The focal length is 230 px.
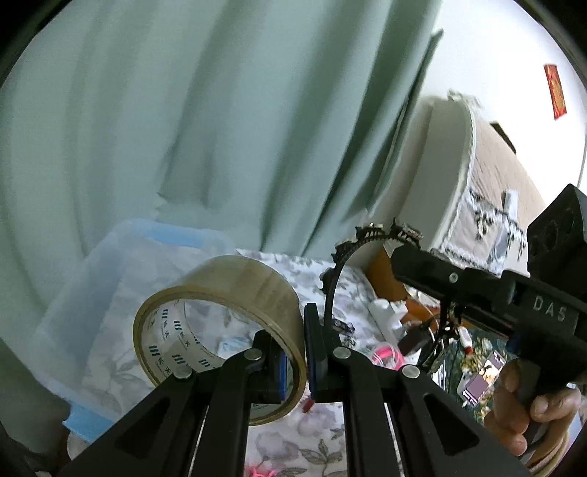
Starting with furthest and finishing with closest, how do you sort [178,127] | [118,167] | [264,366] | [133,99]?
[178,127] > [118,167] > [133,99] > [264,366]

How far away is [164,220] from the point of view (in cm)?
52.4

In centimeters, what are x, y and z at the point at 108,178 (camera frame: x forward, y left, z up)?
(32.4, 37.2, 14.9)

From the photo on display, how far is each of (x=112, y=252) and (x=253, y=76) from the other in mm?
393

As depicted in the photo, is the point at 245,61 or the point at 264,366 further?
the point at 245,61

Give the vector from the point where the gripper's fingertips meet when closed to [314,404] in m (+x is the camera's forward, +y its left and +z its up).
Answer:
(0.173, -0.037, -0.211)

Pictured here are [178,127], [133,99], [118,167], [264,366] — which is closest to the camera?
[264,366]

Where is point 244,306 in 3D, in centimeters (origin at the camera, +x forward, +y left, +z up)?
(7.8, 1.7, -1.9)

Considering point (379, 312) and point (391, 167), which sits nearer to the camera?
point (391, 167)

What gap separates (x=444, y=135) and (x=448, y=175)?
10.6 centimetres

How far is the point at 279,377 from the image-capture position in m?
0.072

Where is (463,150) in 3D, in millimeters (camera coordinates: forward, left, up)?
(331, -359, 213)

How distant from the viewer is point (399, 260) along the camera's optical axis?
116mm

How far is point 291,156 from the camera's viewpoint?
1.508 ft

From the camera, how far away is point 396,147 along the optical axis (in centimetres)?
41.5

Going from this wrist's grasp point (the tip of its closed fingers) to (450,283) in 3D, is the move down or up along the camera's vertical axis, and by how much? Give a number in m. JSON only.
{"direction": "up", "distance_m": 0.019}

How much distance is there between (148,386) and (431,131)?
2.581 ft

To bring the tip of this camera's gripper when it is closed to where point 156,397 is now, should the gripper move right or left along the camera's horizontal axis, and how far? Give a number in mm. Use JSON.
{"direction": "left", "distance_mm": 44}

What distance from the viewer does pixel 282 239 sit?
57.3cm

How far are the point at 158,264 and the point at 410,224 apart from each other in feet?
2.038

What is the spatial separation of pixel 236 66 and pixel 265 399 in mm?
463

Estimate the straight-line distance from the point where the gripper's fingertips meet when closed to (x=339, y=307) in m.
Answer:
0.412

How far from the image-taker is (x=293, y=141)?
44.4 centimetres

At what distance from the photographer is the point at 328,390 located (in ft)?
0.213

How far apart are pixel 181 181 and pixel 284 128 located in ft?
0.847

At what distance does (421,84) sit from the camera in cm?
31.7

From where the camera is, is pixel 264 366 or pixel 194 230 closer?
pixel 264 366
